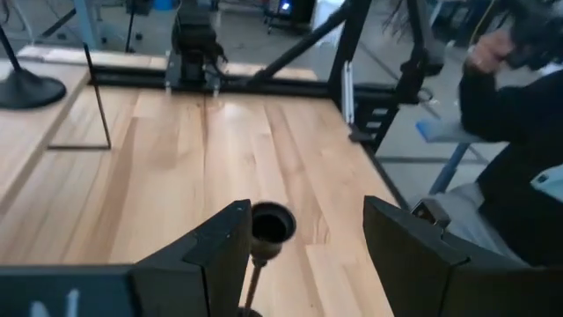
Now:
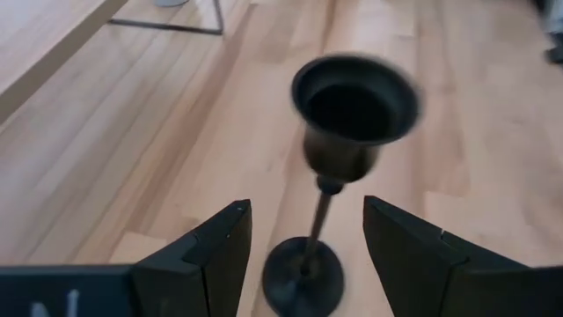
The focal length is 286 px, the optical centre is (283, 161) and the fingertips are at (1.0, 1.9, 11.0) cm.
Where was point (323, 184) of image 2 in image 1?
[256, 261]
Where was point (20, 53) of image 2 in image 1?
out of view
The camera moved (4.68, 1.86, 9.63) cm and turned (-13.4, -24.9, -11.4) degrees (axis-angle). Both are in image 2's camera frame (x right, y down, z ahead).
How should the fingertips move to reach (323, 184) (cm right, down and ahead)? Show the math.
Match in image 1: (256, 261)
Lens distortion: small
Corrected for the turn = (256, 261) rotated by (13.4, 24.9, 11.4) degrees = (369, 198)
Parallax in x = 369 - 323 = 46 px
Pixels from centre = 369 - 283 = 86 px
Depth = (focal length · move right - pixels from centre · move ahead) / parallax = (286 · 4.68 - 86 · 9.63) / 46 = (1338.48 - 828.18) / 46 = 510.3 / 46 = 11.1 cm
Right of the camera = (x - centre x) · depth / focal length = (323 - 283) · 11.1 / 286 = 1.6 cm
Down from the camera = (y - centre y) · depth / focal length = (184 - 161) · 11.1 / 286 = 0.9 cm
Offset = (right, down, depth) - fingertips = (1.6, 0.9, 11.1) - (1.0, 1.9, 11.0) = (0.6, -1.0, 0.1) cm
If I closed now, would that point be between the fingertips? yes
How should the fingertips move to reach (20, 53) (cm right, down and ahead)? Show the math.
Match in image 1: out of view, so can't triangulate
Estimated depth ≈ 17.7 cm
Right of the camera ≈ -16.5 cm
Down from the camera ≈ -6.7 cm
Offset = (right, down, depth) - fingertips = (-16.5, -6.7, 17.7) - (1.0, 1.9, 11.0) = (-17.5, -8.6, 6.7) cm
If I closed now, would that point be between the fingertips? no
